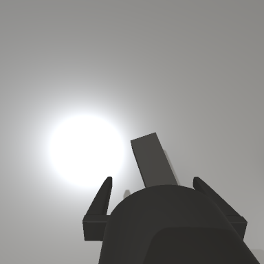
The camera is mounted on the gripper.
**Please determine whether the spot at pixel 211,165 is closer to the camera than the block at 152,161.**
no

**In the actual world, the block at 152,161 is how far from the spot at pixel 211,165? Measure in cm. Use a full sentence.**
The block at 152,161 and the spot at pixel 211,165 are 8.9 cm apart.

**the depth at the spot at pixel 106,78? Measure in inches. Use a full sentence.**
The estimated depth of the spot at pixel 106,78 from the camera is 10.3 in.

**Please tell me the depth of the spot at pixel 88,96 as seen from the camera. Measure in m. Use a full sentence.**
The distance from the camera to the spot at pixel 88,96 is 0.250 m.

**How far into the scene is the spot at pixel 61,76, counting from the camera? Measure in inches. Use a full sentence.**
The distance from the camera to the spot at pixel 61,76 is 10.6 in.

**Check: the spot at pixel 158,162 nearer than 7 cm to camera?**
no

